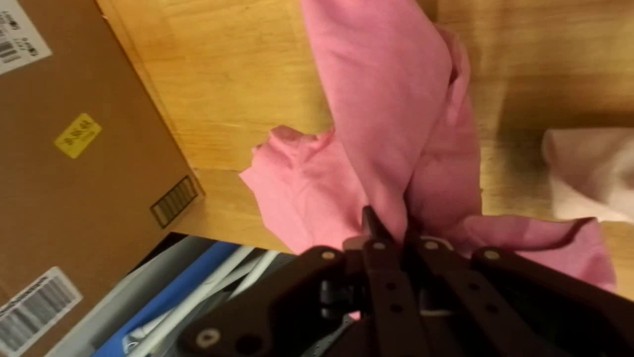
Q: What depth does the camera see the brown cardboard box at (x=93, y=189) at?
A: approx. 0.405 meters
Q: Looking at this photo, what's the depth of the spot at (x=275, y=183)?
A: approx. 0.226 meters
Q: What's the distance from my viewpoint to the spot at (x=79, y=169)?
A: approx. 0.392 meters
